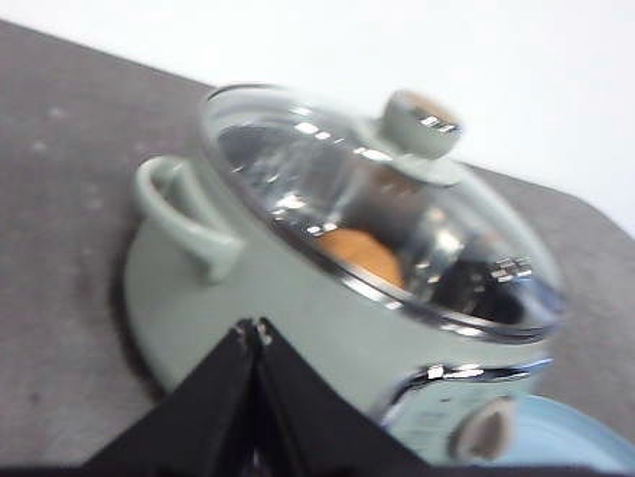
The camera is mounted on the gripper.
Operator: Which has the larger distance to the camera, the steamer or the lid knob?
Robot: the lid knob
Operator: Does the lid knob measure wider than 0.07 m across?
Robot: nope
